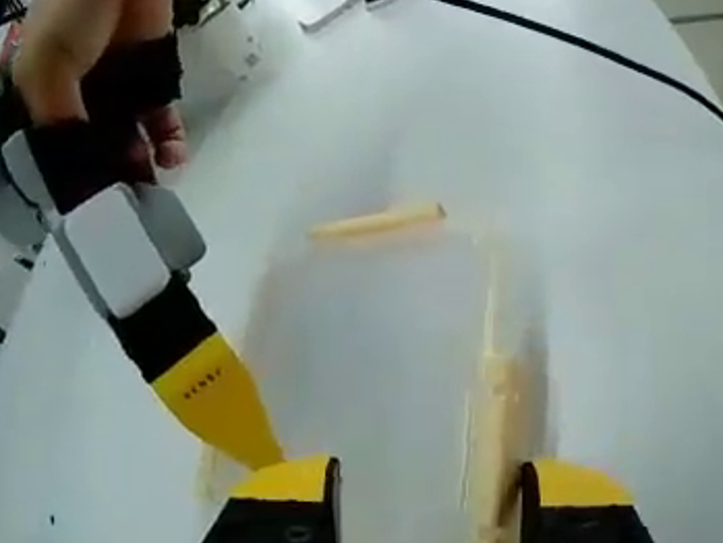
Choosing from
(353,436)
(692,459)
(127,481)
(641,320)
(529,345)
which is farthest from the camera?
(127,481)

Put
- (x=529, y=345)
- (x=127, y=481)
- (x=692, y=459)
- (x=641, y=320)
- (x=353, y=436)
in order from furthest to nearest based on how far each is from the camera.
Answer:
(x=127, y=481), (x=353, y=436), (x=529, y=345), (x=641, y=320), (x=692, y=459)

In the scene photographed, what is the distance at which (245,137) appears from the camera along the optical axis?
1.524 ft

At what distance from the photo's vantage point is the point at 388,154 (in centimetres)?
31.2

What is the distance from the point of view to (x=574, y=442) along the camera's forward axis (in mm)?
155

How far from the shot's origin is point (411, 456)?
0.626ft

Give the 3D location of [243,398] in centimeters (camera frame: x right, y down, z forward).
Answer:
(-3.7, 3.8, 12.6)

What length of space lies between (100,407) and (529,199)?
0.418 meters

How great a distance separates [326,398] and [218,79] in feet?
1.541

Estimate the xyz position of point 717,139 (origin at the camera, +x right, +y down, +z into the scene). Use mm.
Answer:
(196, -74, 176)

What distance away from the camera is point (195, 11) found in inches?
17.88

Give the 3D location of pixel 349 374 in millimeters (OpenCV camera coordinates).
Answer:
(-8, 55, 233)

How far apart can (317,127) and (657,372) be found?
33.8 centimetres

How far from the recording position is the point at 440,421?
19.2 cm

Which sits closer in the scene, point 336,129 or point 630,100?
point 630,100

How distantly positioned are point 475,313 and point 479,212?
6.4 centimetres

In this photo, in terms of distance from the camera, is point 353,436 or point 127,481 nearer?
point 353,436

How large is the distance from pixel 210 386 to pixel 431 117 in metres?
0.258

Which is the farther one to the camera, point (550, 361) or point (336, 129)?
point (336, 129)

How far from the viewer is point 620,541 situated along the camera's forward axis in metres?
0.060

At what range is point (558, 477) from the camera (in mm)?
86

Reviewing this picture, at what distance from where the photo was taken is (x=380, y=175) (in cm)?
30.4

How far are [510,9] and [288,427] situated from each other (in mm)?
396
